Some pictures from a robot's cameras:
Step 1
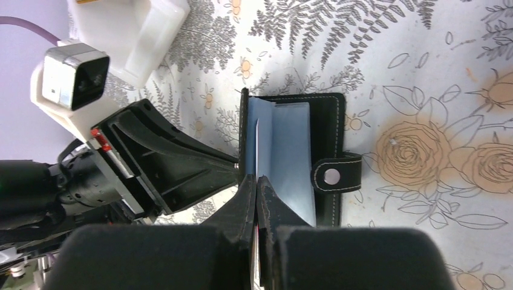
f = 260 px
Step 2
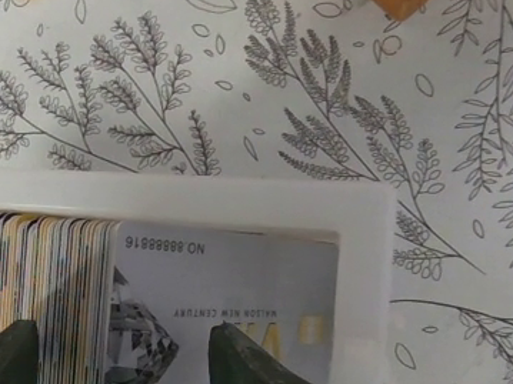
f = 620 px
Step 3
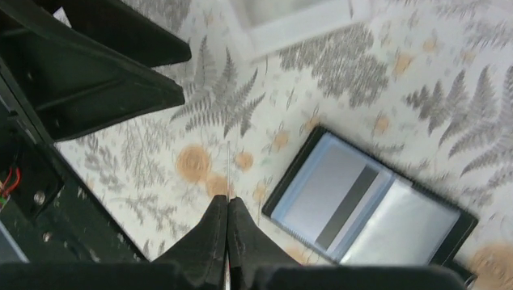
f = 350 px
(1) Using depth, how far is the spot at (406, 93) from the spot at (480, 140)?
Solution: about 7.2 cm
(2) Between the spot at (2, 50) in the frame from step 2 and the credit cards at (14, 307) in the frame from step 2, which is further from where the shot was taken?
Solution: the spot at (2, 50) in the frame from step 2
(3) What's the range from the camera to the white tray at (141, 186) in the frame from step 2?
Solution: about 14.0 cm
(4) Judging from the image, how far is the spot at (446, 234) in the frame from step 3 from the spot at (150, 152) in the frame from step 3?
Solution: about 29.9 cm
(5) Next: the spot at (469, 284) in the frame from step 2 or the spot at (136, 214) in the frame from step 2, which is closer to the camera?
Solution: the spot at (136, 214) in the frame from step 2
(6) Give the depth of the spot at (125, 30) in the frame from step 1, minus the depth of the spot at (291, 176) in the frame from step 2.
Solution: 13.2 cm
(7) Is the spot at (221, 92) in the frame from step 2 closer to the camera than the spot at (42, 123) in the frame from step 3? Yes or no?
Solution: no
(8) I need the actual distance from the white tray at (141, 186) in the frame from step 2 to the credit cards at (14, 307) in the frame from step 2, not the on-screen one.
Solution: about 4.4 cm
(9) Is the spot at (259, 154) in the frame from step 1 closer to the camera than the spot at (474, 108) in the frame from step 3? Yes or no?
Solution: yes
